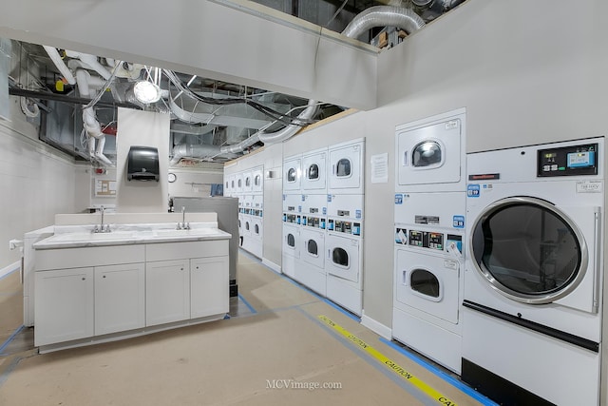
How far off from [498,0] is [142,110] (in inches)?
164

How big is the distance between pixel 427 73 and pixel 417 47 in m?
0.31

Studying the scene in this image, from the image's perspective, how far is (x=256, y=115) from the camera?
4.83 metres

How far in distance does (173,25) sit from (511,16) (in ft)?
8.00

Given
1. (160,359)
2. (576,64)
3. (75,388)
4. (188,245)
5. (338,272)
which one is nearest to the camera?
(576,64)

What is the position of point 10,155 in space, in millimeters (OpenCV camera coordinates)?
(-5060, -820, 4699)

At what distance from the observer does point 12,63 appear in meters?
4.19

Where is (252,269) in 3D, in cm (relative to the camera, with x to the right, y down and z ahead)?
(-102, 132, 539)

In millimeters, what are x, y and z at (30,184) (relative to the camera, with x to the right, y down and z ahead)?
(-5645, -373, 5625)

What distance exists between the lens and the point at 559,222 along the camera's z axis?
1641 mm

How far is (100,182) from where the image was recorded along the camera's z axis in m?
9.23

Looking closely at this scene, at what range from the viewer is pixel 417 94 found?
2.54 meters

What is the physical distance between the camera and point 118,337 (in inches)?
107

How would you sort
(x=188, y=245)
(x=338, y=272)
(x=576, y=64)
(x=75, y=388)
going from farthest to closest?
(x=338, y=272), (x=188, y=245), (x=75, y=388), (x=576, y=64)

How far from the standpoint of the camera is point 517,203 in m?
1.79

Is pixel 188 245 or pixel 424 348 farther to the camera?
pixel 188 245

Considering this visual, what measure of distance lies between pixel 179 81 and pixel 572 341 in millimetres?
4117

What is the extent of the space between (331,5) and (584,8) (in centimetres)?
255

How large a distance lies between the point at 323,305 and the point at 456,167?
2416mm

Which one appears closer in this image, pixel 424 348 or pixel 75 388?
pixel 75 388

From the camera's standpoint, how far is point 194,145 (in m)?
7.88

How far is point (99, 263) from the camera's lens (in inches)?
101
